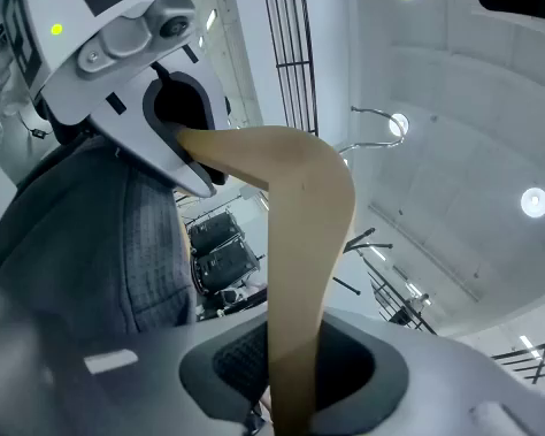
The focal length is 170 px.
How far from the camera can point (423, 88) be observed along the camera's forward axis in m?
2.336

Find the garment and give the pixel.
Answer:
(112, 239)

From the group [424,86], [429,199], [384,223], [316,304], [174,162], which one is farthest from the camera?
[384,223]

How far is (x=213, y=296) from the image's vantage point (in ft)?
8.838

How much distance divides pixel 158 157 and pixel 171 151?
0.038 feet

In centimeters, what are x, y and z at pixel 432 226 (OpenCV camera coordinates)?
(459.3, 22.2, 371.1)

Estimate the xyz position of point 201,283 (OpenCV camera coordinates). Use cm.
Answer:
(-116.3, 104.1, 267.9)

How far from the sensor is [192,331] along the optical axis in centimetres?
6.7

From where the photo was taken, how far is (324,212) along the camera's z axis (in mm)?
91

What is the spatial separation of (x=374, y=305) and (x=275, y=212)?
3.272 meters

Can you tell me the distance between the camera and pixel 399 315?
3351 millimetres

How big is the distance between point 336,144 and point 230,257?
4.169 metres

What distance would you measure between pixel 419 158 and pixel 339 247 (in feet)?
16.770

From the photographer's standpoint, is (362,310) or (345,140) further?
(345,140)

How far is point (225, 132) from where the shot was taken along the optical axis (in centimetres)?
12.2

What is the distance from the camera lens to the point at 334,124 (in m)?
4.081

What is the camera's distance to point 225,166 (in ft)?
0.374

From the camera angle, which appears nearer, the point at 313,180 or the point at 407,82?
the point at 313,180
